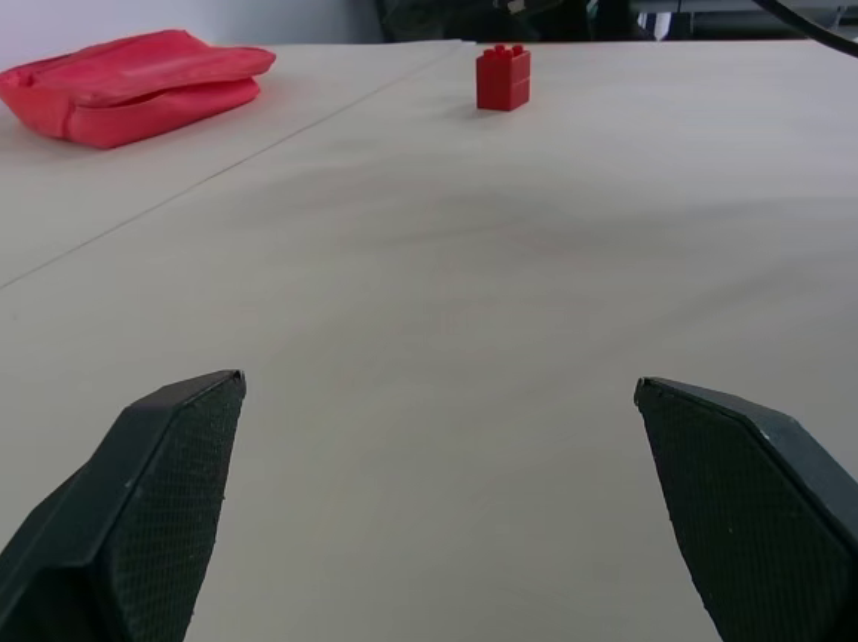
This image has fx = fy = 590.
**Question:** How wide do my fingers need to spread to hold the red cube?
**Answer:** Close to 0.048 m.

